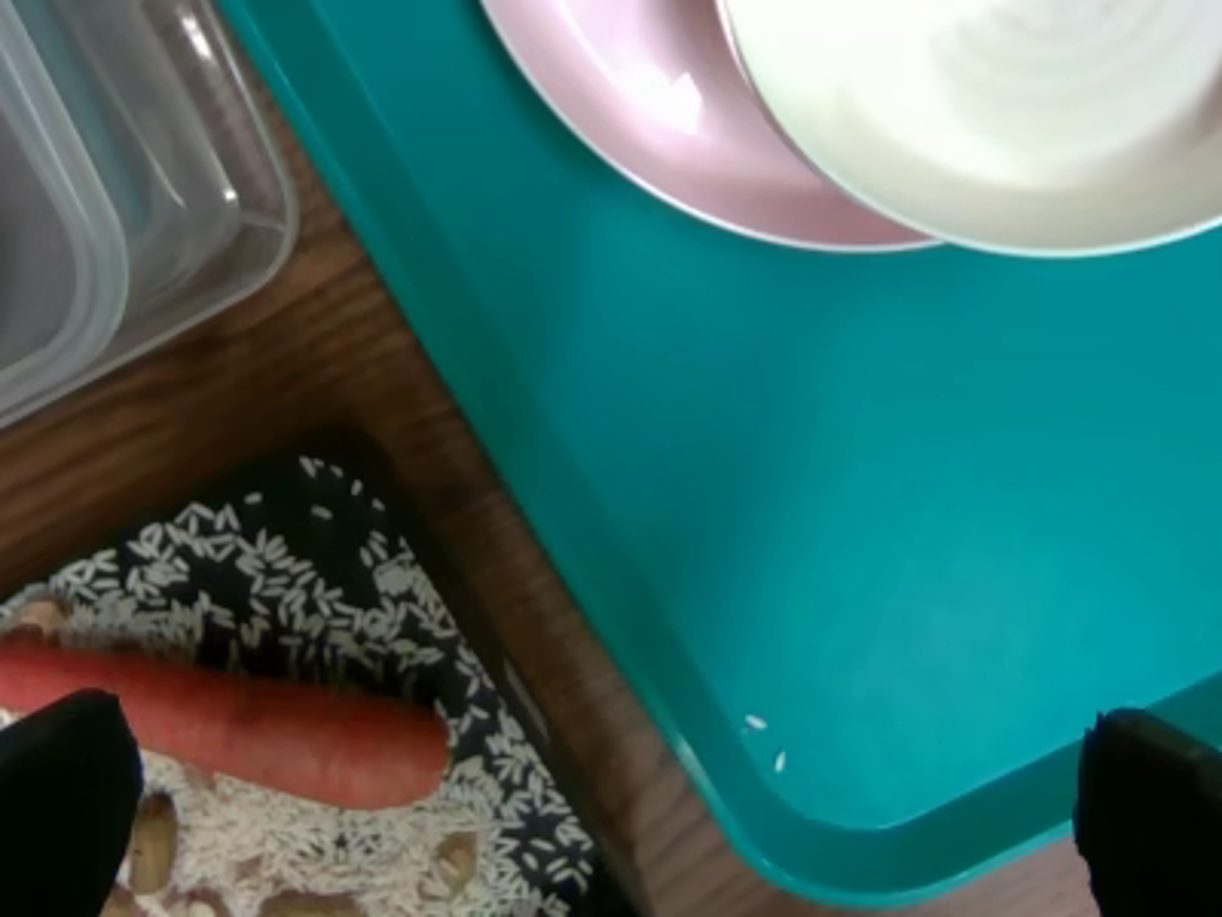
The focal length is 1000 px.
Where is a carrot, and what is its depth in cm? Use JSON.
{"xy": [340, 747], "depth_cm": 24.6}
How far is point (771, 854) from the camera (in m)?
0.28
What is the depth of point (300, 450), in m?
0.26
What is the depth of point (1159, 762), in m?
0.08
